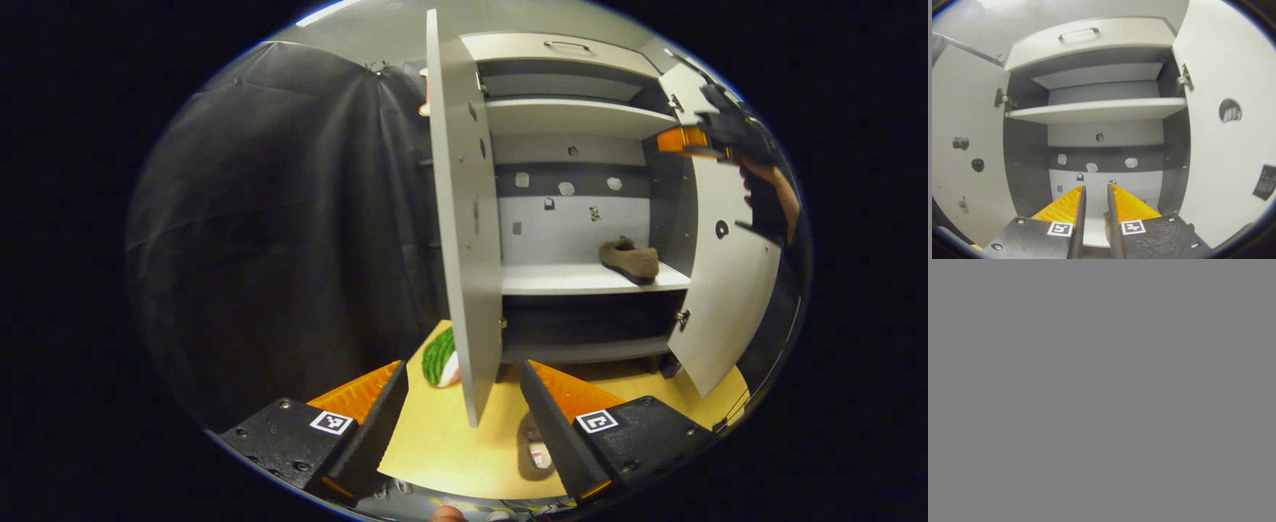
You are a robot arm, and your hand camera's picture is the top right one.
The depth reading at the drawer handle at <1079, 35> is two hundred seventy-seven millimetres.
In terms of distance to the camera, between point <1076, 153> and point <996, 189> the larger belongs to point <1076, 153>.
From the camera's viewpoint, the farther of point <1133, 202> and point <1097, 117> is point <1097, 117>.
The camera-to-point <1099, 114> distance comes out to three hundred sixty-five millimetres.
